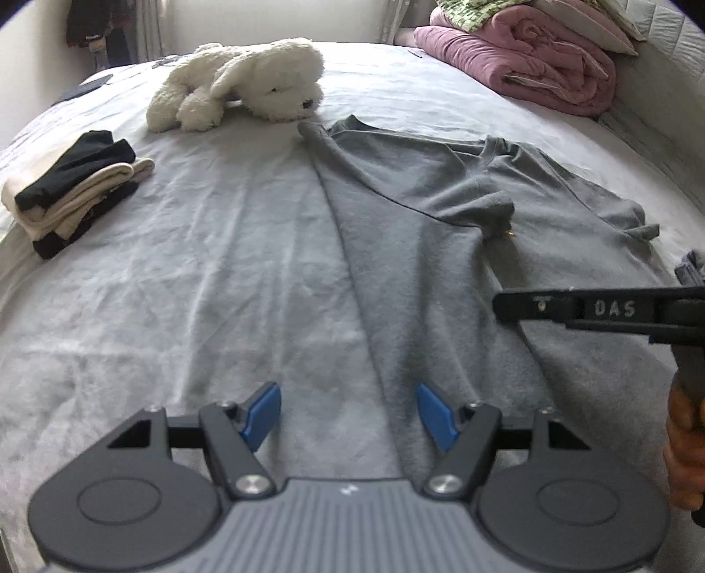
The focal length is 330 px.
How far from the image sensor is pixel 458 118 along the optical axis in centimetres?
45.6

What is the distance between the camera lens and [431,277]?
0.705ft

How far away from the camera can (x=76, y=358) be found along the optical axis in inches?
6.27

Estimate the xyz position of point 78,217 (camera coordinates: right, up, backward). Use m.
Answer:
(-0.255, 0.089, -0.224)

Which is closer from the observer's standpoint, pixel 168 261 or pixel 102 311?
pixel 102 311

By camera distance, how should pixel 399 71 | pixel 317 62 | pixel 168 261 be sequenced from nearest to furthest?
pixel 168 261, pixel 317 62, pixel 399 71

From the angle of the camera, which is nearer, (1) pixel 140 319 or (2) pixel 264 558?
(2) pixel 264 558

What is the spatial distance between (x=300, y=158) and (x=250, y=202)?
0.297 ft

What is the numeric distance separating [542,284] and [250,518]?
250mm

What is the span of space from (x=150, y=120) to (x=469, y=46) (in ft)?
2.90

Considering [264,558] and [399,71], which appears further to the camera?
[399,71]

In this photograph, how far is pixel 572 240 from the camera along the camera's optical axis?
0.27m

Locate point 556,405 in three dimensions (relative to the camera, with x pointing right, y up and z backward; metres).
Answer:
(0.126, -0.056, -0.165)

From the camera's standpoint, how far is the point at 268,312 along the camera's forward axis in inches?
7.66

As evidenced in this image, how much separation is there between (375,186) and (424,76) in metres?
0.66

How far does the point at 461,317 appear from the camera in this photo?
19.9 cm

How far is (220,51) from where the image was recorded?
36.2 centimetres

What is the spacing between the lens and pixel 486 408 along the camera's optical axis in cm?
9.9

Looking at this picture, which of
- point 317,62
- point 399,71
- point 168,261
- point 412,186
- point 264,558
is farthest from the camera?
point 399,71

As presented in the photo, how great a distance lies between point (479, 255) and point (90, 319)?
284mm

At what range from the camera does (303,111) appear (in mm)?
390

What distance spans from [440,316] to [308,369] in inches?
3.37

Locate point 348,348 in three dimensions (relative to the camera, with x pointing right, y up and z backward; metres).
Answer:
(0.000, -0.020, -0.185)
